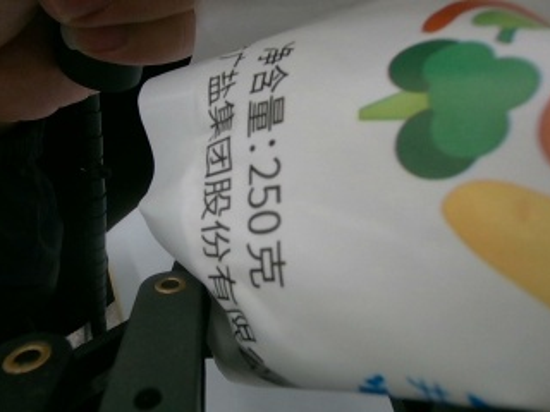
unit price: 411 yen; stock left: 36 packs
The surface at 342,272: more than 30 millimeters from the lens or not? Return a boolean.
True
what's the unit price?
411 yen
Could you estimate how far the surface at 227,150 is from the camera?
73 millimeters.
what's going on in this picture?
a white package with chinese text and colorful vegetable drawings is seen up close next to some black gripper parts, with a hand's fingers at the top left.
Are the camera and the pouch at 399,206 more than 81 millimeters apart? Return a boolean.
False
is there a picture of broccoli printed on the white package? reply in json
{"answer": "yes"}
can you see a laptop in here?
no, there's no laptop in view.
